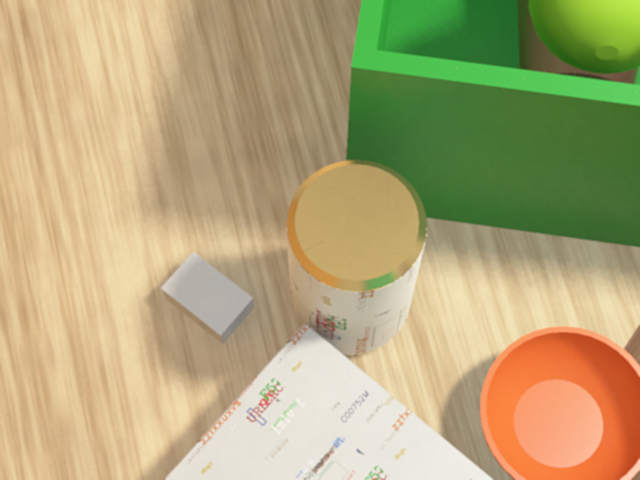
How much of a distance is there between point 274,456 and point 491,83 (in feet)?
0.695

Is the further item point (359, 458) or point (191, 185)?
point (191, 185)

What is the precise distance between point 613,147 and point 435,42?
0.186m

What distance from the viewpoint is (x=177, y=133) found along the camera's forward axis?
750 millimetres

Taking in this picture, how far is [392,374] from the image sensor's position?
0.701 meters

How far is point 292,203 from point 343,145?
0.485ft

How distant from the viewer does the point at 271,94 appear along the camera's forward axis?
0.759m

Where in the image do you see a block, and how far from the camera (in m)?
(208, 297), 0.697 m

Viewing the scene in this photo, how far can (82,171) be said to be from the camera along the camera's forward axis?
742 mm

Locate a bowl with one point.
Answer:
[563, 407]

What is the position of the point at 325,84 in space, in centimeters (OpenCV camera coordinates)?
(0.3, -9.2, 76.1)

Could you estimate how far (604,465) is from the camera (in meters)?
0.674

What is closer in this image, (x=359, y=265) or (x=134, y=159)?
(x=359, y=265)

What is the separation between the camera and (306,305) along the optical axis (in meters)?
0.649

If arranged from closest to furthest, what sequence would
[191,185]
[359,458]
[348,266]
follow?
[348,266] < [359,458] < [191,185]

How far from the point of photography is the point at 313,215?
60.2cm

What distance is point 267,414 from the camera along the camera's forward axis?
643 mm

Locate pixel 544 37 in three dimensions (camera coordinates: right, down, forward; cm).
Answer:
(11.2, -10.1, 64.3)

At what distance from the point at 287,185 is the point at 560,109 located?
0.667 ft
